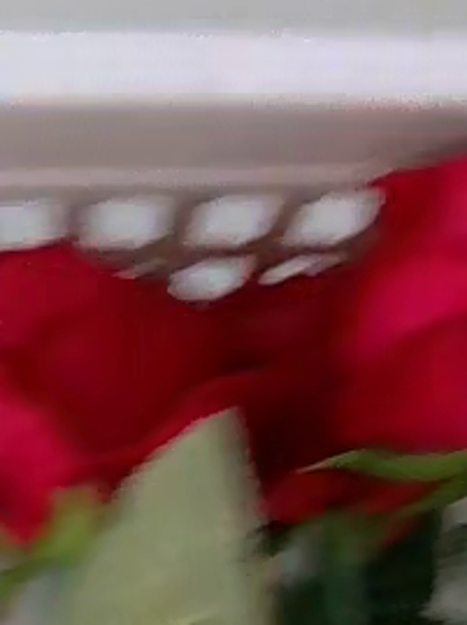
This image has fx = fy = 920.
The spot at (x=152, y=231) — depth?
0.220 m

Could you estimate how far the spot at (x=414, y=558) is from the camera?
0.236 m

does the red flowers @ (x=456, y=291) exceed 0.09 m in distance from the camera
Reply YES or NO.
YES

If I'm looking through this camera, how far away is the spot at (x=175, y=133)?
0.193 m

Find the depth of the spot at (x=73, y=152).
0.193 m

